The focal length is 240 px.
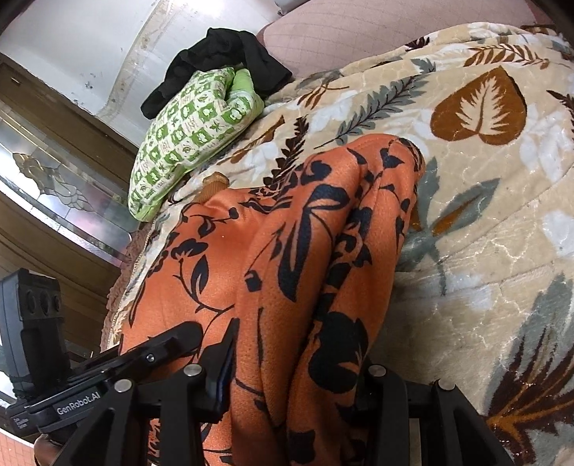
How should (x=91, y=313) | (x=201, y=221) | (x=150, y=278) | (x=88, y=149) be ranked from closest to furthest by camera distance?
(x=150, y=278)
(x=201, y=221)
(x=91, y=313)
(x=88, y=149)

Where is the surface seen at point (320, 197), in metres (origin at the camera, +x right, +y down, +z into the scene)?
(0.013, -0.014, 0.092)

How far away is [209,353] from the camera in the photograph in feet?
0.282

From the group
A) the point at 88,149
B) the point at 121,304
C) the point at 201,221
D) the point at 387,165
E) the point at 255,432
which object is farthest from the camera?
the point at 88,149

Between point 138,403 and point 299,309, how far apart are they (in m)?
0.068

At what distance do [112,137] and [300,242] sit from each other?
4.383ft

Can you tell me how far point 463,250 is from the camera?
0.130m

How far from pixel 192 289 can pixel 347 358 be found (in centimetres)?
12.4

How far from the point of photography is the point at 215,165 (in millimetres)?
451

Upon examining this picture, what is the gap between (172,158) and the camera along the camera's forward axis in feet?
1.665

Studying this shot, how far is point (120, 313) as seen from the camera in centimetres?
46.9

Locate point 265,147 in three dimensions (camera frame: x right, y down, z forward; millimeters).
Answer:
(-35, -138, 372)

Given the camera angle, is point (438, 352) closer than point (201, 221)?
Yes

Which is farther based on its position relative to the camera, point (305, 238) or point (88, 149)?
point (88, 149)

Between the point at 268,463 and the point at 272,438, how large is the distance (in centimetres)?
1.1

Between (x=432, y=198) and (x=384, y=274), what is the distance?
12.5 cm

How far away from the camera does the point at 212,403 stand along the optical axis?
64 mm

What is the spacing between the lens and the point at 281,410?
0.062 meters

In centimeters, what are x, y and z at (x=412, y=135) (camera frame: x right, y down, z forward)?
(13.2, -10.7, 21.5)

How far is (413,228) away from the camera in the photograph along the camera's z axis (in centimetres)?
16.7

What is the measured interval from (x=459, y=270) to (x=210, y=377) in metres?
0.152

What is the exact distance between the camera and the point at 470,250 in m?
0.126
